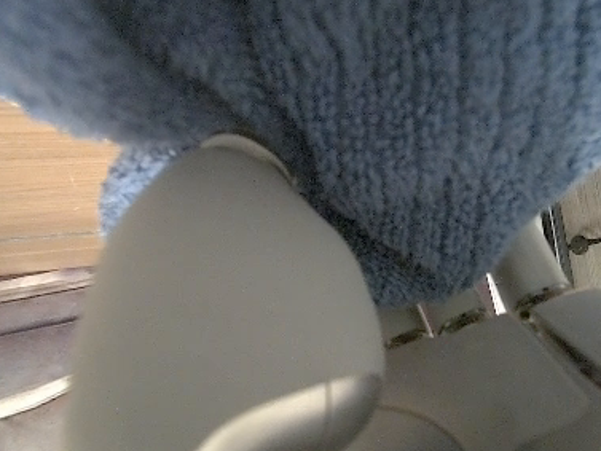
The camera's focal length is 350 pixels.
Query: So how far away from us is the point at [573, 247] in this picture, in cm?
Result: 167.7 cm
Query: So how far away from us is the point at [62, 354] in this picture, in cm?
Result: 67.3 cm
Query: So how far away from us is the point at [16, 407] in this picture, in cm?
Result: 64.0 cm
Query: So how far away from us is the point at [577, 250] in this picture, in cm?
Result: 165.0 cm
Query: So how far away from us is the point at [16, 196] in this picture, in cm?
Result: 31.3 cm
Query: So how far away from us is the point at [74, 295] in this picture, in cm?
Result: 69.6 cm
